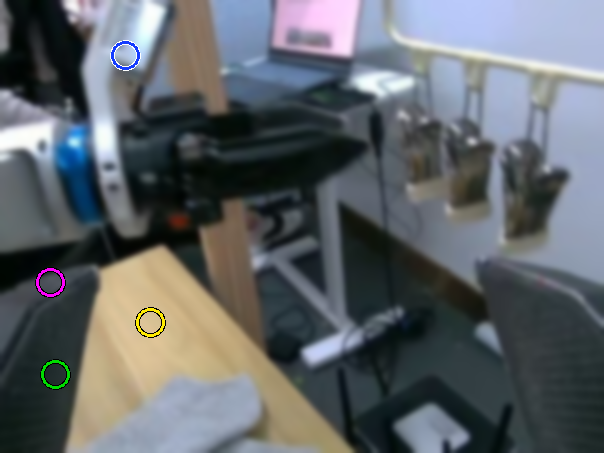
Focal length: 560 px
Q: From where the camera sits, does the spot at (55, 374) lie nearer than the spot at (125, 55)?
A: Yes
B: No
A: A
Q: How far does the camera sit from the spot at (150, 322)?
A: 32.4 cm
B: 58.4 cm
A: B
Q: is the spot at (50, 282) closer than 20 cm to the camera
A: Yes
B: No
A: A
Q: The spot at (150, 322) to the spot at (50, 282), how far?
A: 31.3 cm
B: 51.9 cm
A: B
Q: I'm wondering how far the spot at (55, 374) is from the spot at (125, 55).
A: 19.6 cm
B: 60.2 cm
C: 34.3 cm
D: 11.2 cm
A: A
